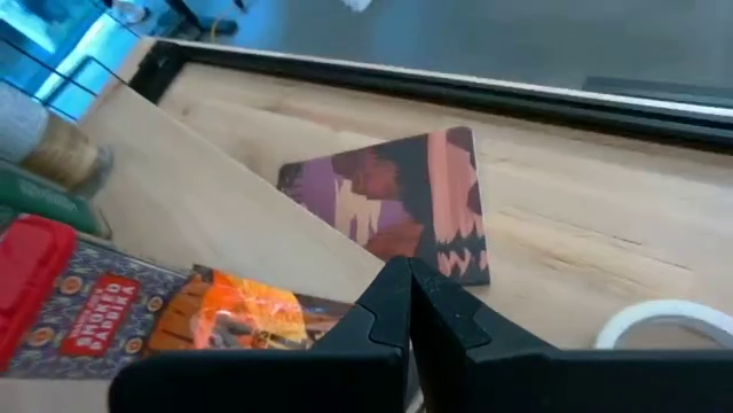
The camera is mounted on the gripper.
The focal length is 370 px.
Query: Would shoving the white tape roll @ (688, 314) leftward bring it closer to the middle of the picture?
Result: yes
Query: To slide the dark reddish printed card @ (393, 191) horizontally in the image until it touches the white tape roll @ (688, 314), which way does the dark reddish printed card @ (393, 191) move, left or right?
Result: right
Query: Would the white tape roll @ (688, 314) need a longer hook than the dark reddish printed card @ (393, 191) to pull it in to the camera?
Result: no
